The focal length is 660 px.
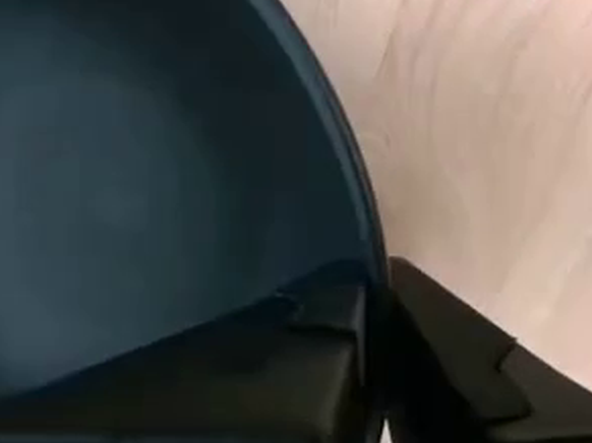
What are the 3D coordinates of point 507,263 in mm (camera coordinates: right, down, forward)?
(51, 10, 163)

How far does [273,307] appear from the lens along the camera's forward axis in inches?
3.24

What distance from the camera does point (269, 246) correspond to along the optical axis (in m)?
0.133

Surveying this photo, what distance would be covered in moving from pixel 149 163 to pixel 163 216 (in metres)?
0.012

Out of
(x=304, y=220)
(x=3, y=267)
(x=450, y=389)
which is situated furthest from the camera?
(x=3, y=267)

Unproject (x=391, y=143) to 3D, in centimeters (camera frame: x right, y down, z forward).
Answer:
(2.3, -1.9, 15.8)

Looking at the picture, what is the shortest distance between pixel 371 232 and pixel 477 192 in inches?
2.81

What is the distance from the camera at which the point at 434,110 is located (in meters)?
0.155

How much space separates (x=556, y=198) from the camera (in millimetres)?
158

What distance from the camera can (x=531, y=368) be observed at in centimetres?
7.1

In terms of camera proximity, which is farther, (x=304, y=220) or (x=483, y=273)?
(x=483, y=273)

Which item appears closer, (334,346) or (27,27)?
(334,346)

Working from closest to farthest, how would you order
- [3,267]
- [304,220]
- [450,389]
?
[450,389] → [304,220] → [3,267]

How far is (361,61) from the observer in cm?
15.4

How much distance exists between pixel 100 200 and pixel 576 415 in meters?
0.114

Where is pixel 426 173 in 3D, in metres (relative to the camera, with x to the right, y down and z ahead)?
(0.031, -0.012, 0.159)

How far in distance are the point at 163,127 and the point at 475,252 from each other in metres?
0.081

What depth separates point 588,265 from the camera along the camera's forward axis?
0.161 metres

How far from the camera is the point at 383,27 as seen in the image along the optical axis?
0.499 ft

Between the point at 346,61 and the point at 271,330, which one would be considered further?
the point at 346,61

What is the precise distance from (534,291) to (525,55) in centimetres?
5.7

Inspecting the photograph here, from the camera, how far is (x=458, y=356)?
7.2 cm

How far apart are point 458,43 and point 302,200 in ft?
0.197
